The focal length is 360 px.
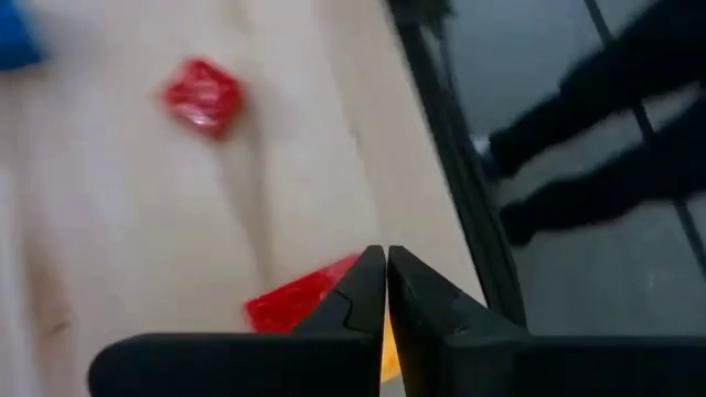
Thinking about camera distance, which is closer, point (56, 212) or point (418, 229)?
point (56, 212)

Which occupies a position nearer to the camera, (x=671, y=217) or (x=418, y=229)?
(x=418, y=229)

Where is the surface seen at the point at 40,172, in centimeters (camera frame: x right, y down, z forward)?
(-15.5, -1.4, 17.4)

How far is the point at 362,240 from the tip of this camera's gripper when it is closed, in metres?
0.102

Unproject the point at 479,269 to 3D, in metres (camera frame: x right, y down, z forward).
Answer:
(0.079, 0.043, 0.228)

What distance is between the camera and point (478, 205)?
0.236 meters

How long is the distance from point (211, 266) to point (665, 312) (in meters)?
1.318

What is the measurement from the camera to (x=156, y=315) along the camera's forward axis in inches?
6.86

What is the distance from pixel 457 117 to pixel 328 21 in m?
0.108

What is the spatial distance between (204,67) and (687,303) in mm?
1423

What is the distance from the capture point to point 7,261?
16.3cm

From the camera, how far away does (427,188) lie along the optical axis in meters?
0.230

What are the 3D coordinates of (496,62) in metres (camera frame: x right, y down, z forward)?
(0.421, -0.416, 1.060)

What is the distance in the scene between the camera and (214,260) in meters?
0.187

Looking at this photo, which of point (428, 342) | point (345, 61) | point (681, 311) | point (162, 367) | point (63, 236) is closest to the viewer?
point (162, 367)

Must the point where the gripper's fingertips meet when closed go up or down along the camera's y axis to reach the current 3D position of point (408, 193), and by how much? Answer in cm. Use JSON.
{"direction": "up", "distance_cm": 2.4}

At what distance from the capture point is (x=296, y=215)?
0.667 feet

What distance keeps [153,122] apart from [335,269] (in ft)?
0.416

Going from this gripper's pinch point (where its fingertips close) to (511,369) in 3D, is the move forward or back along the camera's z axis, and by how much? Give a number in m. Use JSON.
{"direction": "back", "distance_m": 0.070}

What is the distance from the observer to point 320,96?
0.224 m

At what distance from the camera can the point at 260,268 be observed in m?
0.192

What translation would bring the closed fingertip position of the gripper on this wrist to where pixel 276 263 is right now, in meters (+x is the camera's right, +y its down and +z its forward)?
(-0.053, 0.014, 0.086)

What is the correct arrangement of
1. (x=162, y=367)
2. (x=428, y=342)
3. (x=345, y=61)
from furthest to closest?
(x=345, y=61)
(x=428, y=342)
(x=162, y=367)

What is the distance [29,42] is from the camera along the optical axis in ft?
0.575

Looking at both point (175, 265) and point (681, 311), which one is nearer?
point (175, 265)

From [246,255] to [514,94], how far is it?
41.71 inches

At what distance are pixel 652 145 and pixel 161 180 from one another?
2.475 ft
